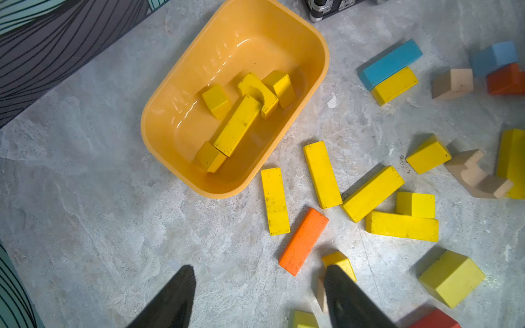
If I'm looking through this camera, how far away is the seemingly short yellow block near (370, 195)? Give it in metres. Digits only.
0.262
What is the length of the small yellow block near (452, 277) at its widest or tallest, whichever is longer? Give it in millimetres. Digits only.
65
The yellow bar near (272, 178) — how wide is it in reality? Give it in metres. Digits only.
0.029
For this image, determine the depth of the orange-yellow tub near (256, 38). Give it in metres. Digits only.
0.300
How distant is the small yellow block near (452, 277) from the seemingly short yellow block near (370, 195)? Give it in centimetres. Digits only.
13.1
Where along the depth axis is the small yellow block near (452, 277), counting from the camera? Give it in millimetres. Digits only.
232
